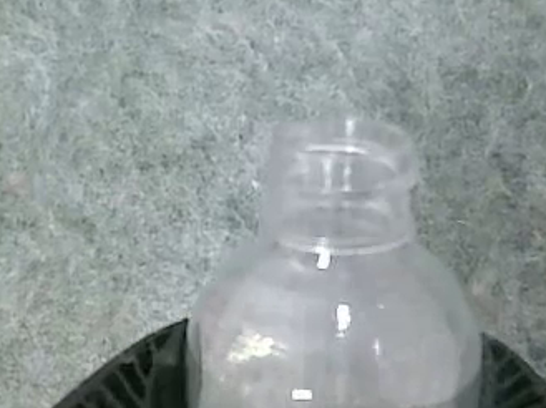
> Report the depth value at the surface at (168, 397). Reply in plain English.
The estimated depth of the surface at (168, 397) from the camera is 12.1 cm.
> How far is it from the surface at (2, 126) over to the surface at (168, 397)? Reply in plain English.
The distance separating the surface at (2, 126) and the surface at (168, 397) is roughly 12.5 cm.
> What's the depth of the surface at (541, 136) in this frame? Reply in plain English.
Looking through the camera, the surface at (541, 136) is about 20.7 cm away.
> How far from the camera would you say the surface at (465, 186) is? Reply in plain English.
The camera is separated from the surface at (465, 186) by 20.5 cm.
> From this vantage point, how far off is the surface at (121, 98)? Reply in plain English.
The camera depth at the surface at (121, 98) is 21.6 cm.
> I'm wondering how far the surface at (342, 125) is from the surface at (121, 98). Reply in plain English.
Measured point to point, the surface at (121, 98) and the surface at (342, 125) are 6.3 cm apart.
> If I drew a straight line from the surface at (465, 186) to the surface at (541, 136), how long would it be? Reply in plain English.
The actual distance between the surface at (465, 186) and the surface at (541, 136) is close to 2.5 cm.
